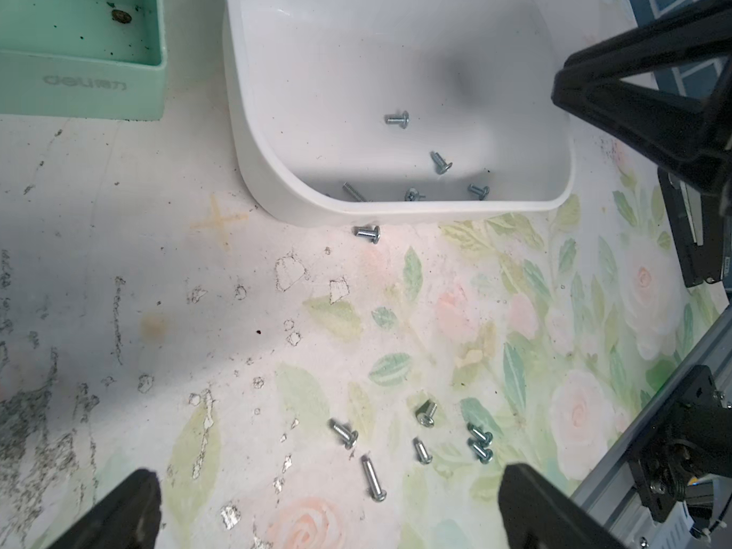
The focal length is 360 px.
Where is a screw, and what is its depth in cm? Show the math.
Location: (376, 491)
Edges: (361, 457), (381, 500)
Size in pixels = √((381 - 361)² + (500 - 457)²) = 47 px
Real size ≈ 2.8 cm
Distance from the camera = focal length × real size / size in pixels = 360 × 2.8 / 47 = 21.4 cm
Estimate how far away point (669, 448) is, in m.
0.360
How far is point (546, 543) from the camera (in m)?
0.073
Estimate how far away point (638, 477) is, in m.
0.347
